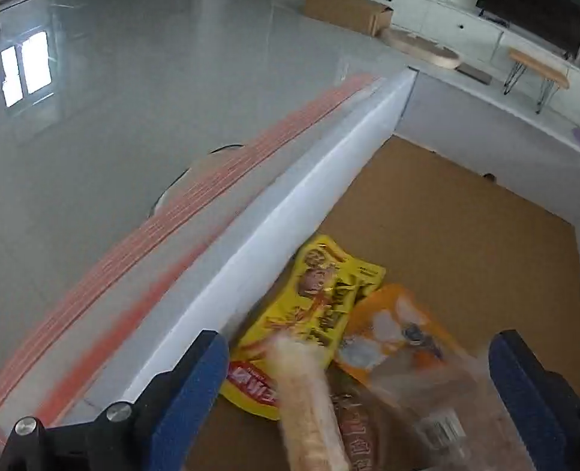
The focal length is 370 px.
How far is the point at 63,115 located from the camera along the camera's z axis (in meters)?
1.468

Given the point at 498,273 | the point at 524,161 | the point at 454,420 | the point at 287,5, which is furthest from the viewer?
the point at 287,5

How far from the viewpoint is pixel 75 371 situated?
212mm

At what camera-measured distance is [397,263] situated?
0.323 metres

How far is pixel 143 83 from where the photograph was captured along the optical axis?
5.530 feet

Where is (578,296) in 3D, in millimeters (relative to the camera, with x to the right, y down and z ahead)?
(319, 71, 317)

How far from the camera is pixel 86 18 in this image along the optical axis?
7.892ft

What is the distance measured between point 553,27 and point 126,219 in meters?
2.935

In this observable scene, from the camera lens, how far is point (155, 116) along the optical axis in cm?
150.5

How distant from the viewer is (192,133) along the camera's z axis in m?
1.440

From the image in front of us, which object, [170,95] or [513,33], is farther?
[513,33]

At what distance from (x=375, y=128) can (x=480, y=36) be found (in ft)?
8.408

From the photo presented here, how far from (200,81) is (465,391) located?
1.851 meters

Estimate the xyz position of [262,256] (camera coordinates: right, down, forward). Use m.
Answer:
(-0.018, 0.014, 0.245)

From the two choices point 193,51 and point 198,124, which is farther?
point 193,51

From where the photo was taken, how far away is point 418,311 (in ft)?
0.921

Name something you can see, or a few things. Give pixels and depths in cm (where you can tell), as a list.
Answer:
- long pale cracker pack (308, 422): 18.0 cm
- white-walled box (293, 206): 25.8 cm
- clear bag (449, 428)
- orange pack (395, 332): 26.1 cm
- yellow pack (317, 302): 27.8 cm

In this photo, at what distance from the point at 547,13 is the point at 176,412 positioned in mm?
3057
